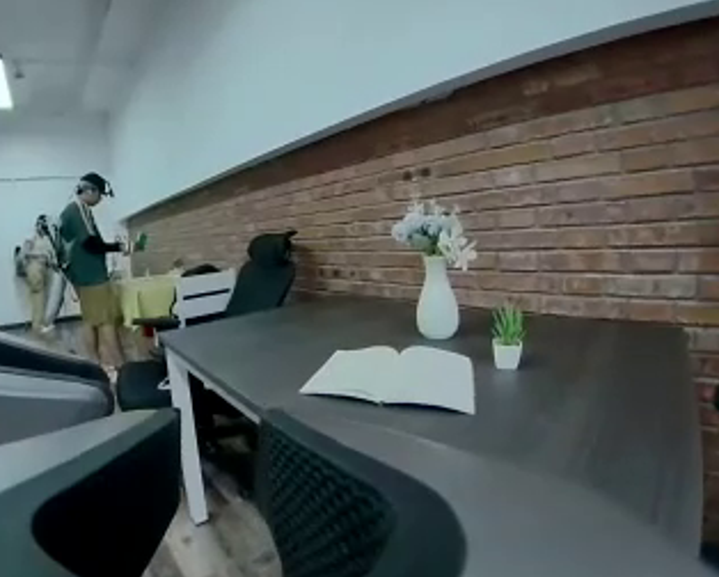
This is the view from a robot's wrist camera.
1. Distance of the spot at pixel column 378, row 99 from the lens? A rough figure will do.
1097 millimetres.
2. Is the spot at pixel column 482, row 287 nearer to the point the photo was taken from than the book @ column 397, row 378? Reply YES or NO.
NO.
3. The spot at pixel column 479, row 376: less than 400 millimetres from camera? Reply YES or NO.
NO.
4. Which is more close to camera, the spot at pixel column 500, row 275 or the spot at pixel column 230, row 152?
The spot at pixel column 500, row 275.
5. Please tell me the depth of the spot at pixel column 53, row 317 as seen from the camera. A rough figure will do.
3002 millimetres.
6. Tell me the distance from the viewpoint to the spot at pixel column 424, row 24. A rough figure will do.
924 millimetres.
